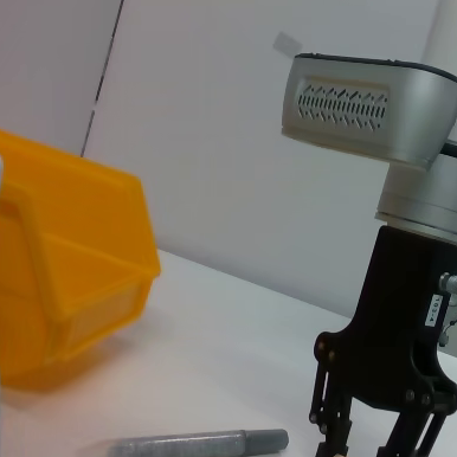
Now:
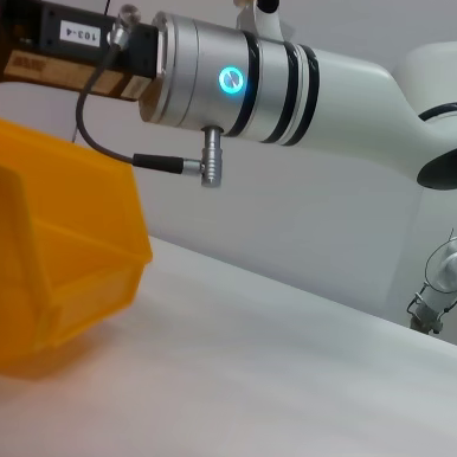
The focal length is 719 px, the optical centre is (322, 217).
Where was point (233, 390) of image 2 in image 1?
[240, 403]
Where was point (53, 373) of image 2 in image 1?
[63, 386]
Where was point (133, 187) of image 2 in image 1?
[142, 200]
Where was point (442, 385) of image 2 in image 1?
hidden
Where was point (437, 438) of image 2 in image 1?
[442, 453]
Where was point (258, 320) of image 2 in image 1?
[265, 333]
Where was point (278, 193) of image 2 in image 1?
[285, 207]
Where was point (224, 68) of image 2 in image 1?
moved
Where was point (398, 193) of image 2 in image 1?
hidden
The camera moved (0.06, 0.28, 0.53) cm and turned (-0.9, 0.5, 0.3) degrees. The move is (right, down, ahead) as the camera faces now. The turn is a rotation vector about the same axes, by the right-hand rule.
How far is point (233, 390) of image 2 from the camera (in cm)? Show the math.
Same point in image 1: (240, 403)
Lens distortion: small
With the camera's turn undone = (240, 403) rotated by (0.9, -0.5, -0.3) degrees = (235, 392)
Shift in x = 235 − 233 = 2 px, too small to triangulate
Depth by eye ≈ 49.4 cm
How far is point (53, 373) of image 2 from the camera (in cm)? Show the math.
Same point in image 1: (63, 386)
Lens distortion: small
With the camera's turn undone = (63, 386) rotated by (0.9, -0.5, -0.3) degrees = (58, 376)
Shift in x = 58 − 53 = 5 px, too small to triangulate
Depth by eye ≈ 44.4 cm
